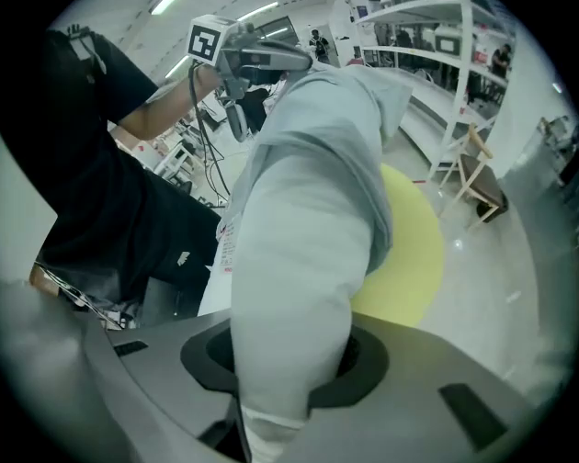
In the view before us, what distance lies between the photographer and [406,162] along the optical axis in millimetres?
1155

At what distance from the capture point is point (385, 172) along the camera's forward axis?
0.365 meters

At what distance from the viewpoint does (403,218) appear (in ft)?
0.961

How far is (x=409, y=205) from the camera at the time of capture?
0.304 meters

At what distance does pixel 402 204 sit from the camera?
31.2cm

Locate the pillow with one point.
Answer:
[304,265]
